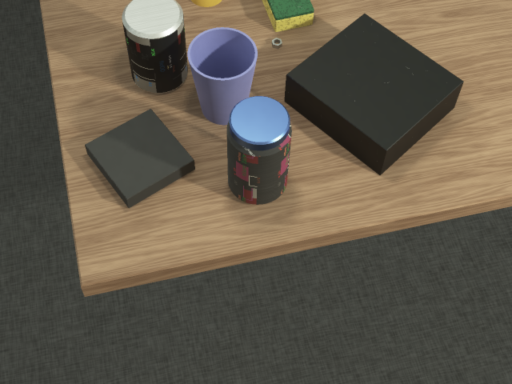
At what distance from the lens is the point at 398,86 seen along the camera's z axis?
0.987 metres

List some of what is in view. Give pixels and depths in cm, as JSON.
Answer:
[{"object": "cup", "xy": [222, 62], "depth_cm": 100.9}, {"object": "can", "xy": [156, 44], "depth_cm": 96.2}]

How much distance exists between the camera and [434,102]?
0.975 m

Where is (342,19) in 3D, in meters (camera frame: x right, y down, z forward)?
(0.120, -0.240, 1.119)

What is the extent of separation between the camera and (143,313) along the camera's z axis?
5.776ft

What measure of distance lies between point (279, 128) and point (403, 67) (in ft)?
0.755

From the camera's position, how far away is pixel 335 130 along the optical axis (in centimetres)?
99.1

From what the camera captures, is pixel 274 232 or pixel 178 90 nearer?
pixel 274 232

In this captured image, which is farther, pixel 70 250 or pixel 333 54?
pixel 70 250

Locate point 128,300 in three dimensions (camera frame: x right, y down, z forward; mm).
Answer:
(-282, 240, 1776)

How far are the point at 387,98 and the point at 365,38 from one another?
100 mm

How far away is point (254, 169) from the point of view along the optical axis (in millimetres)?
887

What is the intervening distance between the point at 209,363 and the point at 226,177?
0.822 meters

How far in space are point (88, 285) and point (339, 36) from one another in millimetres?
442

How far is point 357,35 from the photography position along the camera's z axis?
103.0 centimetres

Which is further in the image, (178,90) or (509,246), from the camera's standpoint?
(509,246)

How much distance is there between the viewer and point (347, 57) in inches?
39.79

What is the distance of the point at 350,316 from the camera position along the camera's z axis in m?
1.765
